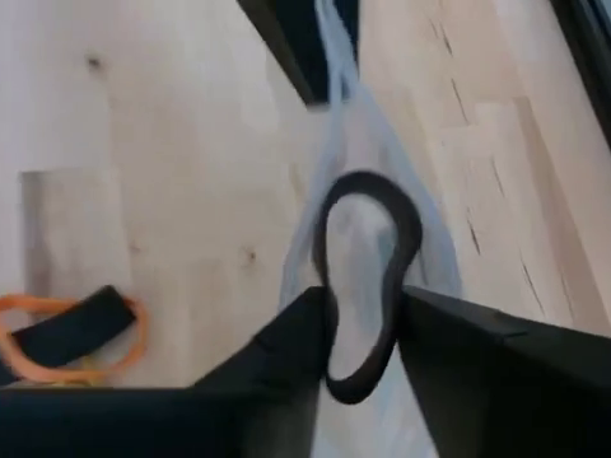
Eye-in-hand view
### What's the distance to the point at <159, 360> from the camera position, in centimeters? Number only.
19.0

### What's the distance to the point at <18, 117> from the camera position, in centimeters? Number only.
20.8

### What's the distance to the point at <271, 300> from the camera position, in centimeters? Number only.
20.7

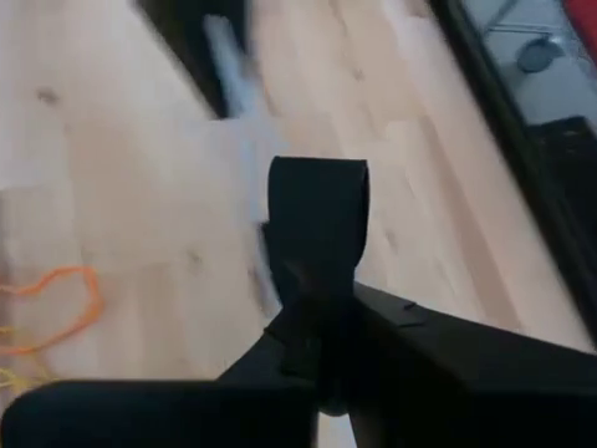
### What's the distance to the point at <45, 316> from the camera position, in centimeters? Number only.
19.3

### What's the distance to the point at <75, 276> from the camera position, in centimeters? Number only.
20.4

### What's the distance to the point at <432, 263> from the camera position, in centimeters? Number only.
27.4

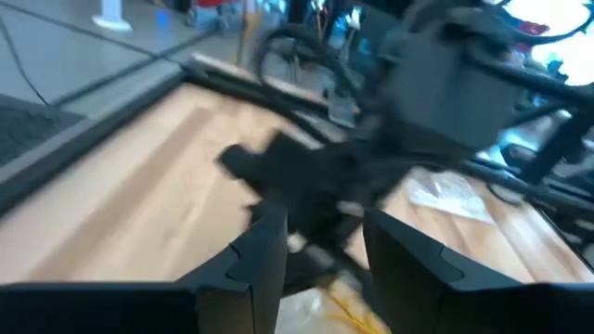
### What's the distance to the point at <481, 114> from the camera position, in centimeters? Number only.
15.6

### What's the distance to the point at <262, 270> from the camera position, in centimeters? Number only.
6.7

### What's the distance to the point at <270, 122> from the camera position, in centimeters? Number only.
53.3

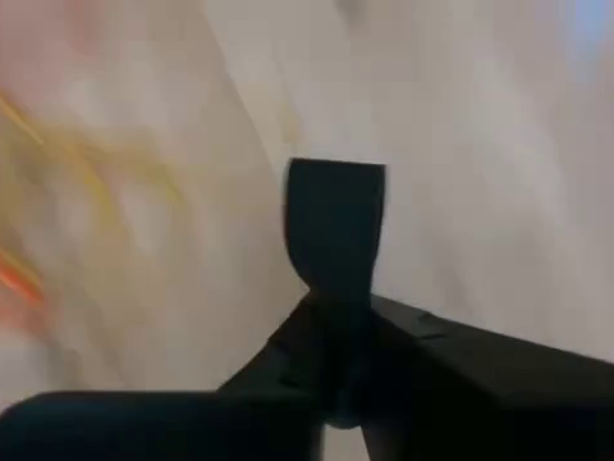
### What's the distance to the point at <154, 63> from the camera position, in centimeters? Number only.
13.5

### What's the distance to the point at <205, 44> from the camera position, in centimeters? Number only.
13.7

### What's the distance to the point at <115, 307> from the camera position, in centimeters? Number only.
12.6

